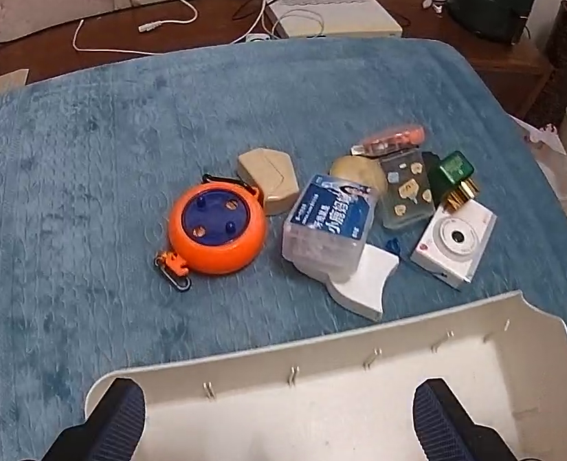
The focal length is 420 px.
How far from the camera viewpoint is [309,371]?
0.279 meters

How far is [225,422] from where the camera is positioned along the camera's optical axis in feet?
0.899

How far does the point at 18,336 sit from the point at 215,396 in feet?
0.569

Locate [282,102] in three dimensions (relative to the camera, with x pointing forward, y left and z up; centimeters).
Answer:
(44.0, 0.0, 13.7)

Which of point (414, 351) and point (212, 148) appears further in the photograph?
point (212, 148)

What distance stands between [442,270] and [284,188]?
150 millimetres

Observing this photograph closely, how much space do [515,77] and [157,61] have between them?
1147 mm

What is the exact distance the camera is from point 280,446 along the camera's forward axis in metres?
0.268

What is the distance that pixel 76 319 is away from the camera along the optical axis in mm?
304

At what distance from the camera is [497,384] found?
0.981 ft

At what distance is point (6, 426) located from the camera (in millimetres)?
252

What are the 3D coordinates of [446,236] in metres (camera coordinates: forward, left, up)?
(0.343, -0.139, -0.003)

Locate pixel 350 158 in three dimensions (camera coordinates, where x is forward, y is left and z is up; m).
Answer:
(0.387, -0.062, 0.067)

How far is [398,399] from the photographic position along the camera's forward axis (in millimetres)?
291

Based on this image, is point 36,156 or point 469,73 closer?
point 36,156

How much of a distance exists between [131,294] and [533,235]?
1.266 feet

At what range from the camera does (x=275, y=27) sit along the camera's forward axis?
972mm

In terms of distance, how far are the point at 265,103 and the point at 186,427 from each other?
0.325 m

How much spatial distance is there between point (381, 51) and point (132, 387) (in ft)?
1.710

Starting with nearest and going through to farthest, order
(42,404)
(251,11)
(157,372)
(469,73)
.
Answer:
(157,372) → (42,404) → (469,73) → (251,11)

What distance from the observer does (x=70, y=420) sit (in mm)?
263

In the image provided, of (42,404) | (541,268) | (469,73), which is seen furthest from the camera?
(469,73)
